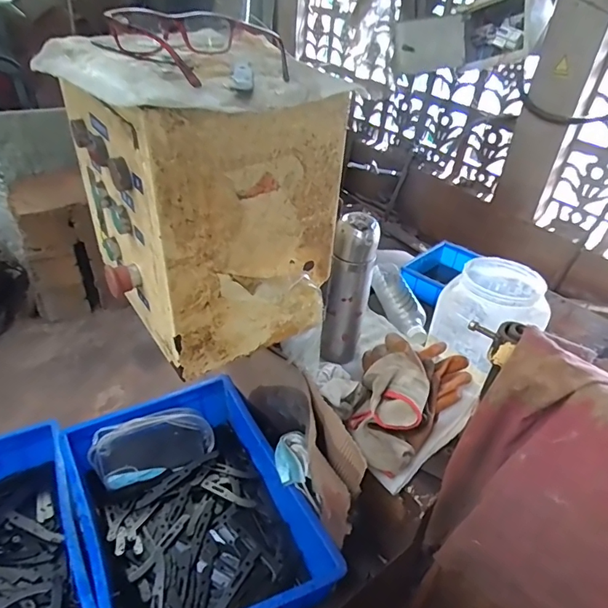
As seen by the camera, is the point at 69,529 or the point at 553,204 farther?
the point at 553,204

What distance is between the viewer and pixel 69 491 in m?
0.683

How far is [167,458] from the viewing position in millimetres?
827

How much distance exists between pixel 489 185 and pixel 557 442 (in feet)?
8.388

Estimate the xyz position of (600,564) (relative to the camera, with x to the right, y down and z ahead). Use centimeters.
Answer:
(25.4, 22.2, 39.1)

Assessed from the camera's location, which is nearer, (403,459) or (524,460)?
(524,460)

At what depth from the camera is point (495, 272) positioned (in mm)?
739

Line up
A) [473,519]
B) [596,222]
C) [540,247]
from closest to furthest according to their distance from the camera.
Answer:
[473,519] < [596,222] < [540,247]

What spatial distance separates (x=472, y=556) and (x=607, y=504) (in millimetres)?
138

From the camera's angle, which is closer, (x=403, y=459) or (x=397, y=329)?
(x=403, y=459)

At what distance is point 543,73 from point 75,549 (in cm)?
265.2

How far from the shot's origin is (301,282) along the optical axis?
530 millimetres

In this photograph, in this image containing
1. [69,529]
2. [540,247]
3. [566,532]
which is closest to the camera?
[566,532]

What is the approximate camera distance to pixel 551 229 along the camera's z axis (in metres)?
2.408

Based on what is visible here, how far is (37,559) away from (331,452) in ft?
1.574

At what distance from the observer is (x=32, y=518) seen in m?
0.714

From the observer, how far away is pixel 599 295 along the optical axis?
223.3cm

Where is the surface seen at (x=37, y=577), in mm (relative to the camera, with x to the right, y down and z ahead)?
(-380, 391, 653)

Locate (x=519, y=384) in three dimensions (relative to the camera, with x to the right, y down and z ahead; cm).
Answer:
(22.3, 8.4, 47.2)

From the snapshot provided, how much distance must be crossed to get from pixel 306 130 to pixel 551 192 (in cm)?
236.1

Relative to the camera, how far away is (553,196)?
2.365m

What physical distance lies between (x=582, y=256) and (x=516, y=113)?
0.872 metres

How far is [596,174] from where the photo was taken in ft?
7.173
